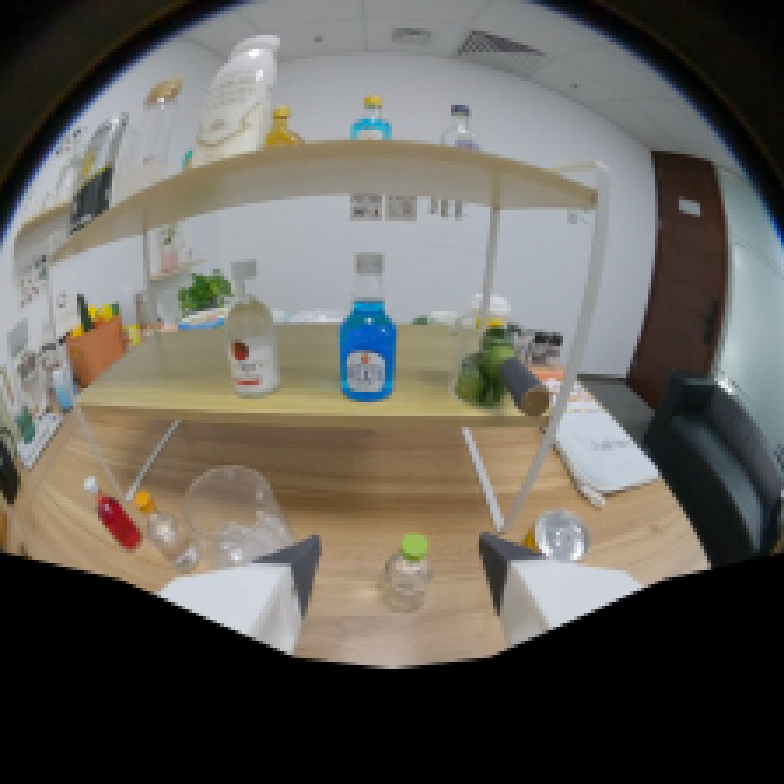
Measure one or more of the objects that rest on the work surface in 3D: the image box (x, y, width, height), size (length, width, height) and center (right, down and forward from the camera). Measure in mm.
- small jar with green lid: [382, 532, 48, 80], [30, 28, 98], [11, 147, 199] mm

